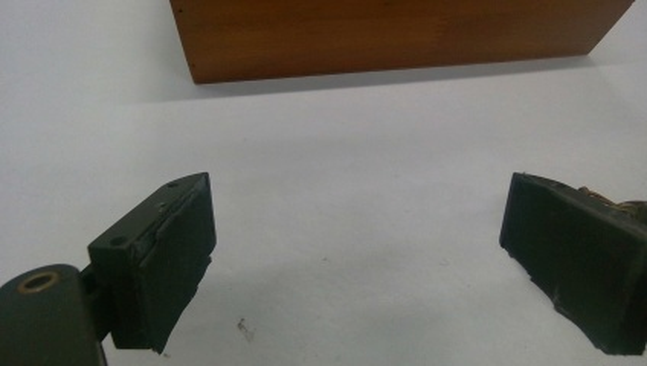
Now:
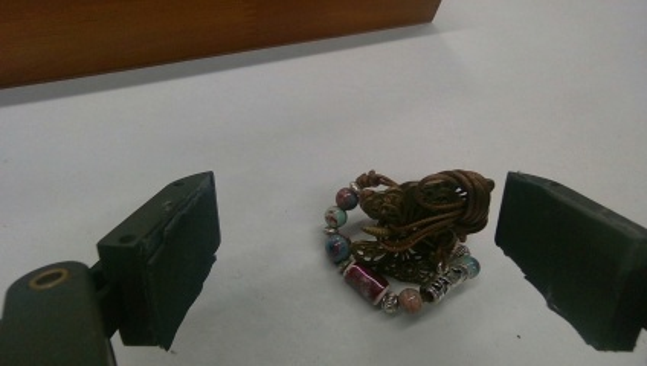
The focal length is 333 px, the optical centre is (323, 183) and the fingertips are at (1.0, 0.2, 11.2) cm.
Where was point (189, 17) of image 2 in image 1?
[390, 35]
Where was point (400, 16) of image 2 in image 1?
[561, 47]
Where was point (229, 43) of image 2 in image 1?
[411, 59]
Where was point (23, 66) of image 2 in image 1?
[254, 65]
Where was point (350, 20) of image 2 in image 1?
[516, 48]
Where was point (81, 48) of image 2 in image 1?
[300, 53]
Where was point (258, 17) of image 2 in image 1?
[442, 39]
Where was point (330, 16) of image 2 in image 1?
[501, 43]
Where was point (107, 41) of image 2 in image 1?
[320, 50]
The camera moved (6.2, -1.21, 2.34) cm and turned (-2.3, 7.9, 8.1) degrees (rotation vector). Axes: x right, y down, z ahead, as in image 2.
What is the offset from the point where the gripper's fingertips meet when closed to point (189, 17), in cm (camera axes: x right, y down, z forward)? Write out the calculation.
In image 1: (390, 35)
Lens distortion: small
Without the rotation = (390, 35) rotated by (2.3, -7.9, -8.1) degrees = (322, 16)
Parallax in x = 322 - 189 = 133 px
Pixels from centre = 322 - 323 = -1 px
Depth = (focal length * move right - pixels from centre * move ahead) / parallax = (333 * 6.2 - (-1) * 2.34) / 133 = (2064.6 - (-2.34)) / 133 = 2066.94 / 133 = 15.5 cm
Right of the camera = (x - centre x) * depth / focal length = (189 - 323) * 15.5 / 333 = -6.2 cm
Down from the camera = (y - centre y) * depth / focal length = (17 - 183) * 15.5 / 333 = -7.7 cm
Offset = (right, down, depth) - fingertips = (-6.2, -7.7, 15.5) - (1.0, 0.2, 11.2) = (-7.2, -7.9, 4.3) cm
Between the fingers? no
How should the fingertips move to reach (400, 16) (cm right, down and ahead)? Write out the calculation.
In image 1: (561, 47)
Lens distortion: small
Without the rotation = (561, 47) rotated by (2.3, -7.9, -8.1) degrees = (481, 15)
Parallax in x = 481 - 400 = 81 px
Pixels from centre = 481 - 323 = 158 px
Depth = (focal length * move right - pixels from centre * move ahead) / parallax = (333 * 6.2 - 158 * 2.34) / 81 = (2064.6 - 369.72) / 81 = 1694.88 / 81 = 20.9 cm
Right of the camera = (x - centre x) * depth / focal length = (400 - 323) * 20.9 / 333 = 4.8 cm
Down from the camera = (y - centre y) * depth / focal length = (16 - 183) * 20.9 / 333 = -10.5 cm
Offset = (right, down, depth) - fingertips = (4.8, -10.5, 20.9) - (1.0, 0.2, 11.2) = (3.8, -10.7, 9.7) cm
Between the fingers? no
